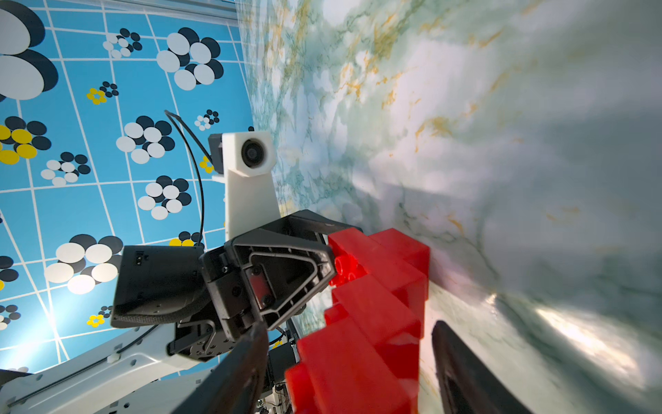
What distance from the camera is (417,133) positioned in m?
0.12

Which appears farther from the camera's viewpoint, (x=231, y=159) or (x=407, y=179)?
(x=231, y=159)

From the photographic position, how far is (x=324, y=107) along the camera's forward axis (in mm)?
202

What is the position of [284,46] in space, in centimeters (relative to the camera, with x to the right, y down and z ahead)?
(-6.9, -16.9, 26.6)

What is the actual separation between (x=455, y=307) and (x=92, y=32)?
81.5 cm

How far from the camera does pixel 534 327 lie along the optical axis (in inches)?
3.24

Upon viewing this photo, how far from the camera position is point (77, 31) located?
49.1cm

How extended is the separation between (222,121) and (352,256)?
2.168ft

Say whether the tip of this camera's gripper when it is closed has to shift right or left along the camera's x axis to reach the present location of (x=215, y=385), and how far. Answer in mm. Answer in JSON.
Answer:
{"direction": "left", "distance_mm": 35}

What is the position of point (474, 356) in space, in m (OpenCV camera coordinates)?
(0.042, 0.047, 0.075)

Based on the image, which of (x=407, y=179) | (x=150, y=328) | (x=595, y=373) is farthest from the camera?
(x=150, y=328)

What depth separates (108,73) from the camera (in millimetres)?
521

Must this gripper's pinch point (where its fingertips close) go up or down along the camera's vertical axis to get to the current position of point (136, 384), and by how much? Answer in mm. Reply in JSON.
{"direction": "down", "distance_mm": 134}

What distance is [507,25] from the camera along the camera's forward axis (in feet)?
0.25

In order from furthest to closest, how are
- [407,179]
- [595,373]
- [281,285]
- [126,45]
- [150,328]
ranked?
[126,45] → [150,328] → [281,285] → [407,179] → [595,373]

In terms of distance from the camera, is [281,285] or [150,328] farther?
[150,328]

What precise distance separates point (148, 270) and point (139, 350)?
0.13 m

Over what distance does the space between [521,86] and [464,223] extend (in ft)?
0.17

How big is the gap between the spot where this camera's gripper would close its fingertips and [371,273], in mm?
26

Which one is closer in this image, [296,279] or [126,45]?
[296,279]

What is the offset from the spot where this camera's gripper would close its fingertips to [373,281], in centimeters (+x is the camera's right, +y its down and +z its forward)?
(1.2, -2.1, 0.1)

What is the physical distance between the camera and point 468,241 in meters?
0.10

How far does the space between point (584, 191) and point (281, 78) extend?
312mm

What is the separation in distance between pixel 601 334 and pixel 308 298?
5.34 inches

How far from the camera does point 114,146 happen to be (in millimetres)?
545

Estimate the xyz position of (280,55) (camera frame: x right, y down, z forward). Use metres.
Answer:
(-0.079, -0.170, 0.285)

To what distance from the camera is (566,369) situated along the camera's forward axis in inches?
2.98
